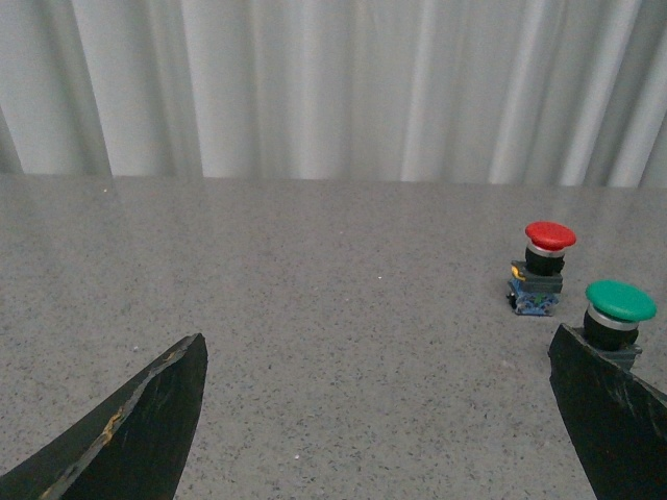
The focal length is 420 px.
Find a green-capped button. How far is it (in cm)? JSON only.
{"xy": [617, 299], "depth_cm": 25.1}
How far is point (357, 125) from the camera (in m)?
0.639
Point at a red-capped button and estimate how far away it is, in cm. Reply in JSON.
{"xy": [552, 236], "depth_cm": 32.3}
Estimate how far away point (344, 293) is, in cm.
38.6
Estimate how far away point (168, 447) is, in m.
0.081
